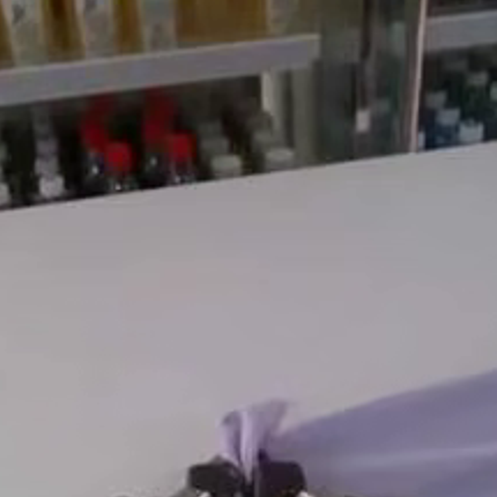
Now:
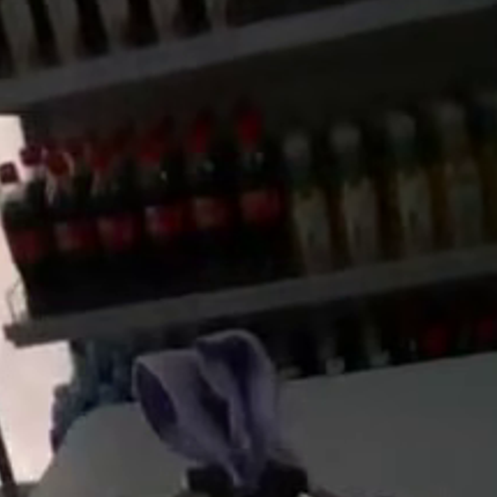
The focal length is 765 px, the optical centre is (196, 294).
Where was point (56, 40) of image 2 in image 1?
out of view
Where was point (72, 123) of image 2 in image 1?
out of view
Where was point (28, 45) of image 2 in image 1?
out of view
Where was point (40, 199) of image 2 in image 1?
out of view
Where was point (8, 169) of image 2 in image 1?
out of view
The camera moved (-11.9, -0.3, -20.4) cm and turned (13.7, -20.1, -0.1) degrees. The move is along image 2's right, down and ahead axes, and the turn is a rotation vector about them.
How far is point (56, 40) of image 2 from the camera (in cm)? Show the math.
Same point in image 1: out of view, so can't triangulate
Depth ~ 109.9 cm
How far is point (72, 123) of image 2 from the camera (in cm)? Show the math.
Same point in image 1: out of view, so can't triangulate
Depth ~ 145.2 cm
